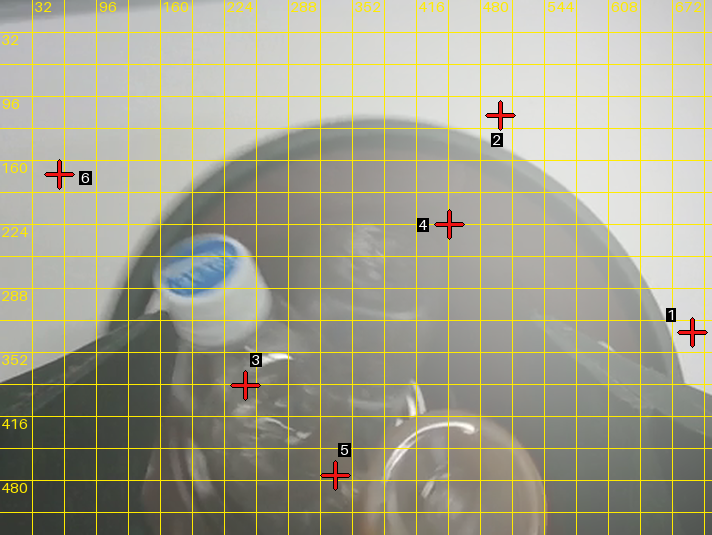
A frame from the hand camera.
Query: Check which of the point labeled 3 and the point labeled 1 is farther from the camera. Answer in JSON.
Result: {"result": "point labeled 1"}
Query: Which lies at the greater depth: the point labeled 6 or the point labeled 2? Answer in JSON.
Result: {"result": "point labeled 2"}
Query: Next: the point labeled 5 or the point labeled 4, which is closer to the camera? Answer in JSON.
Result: {"result": "point labeled 5"}
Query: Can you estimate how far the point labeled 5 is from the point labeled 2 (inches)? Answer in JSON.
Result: {"result_in": 15.3}
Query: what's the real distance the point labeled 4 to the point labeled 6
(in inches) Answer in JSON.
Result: {"result_in": 12.5}
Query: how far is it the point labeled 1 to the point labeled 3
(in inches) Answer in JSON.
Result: {"result_in": 16.9}
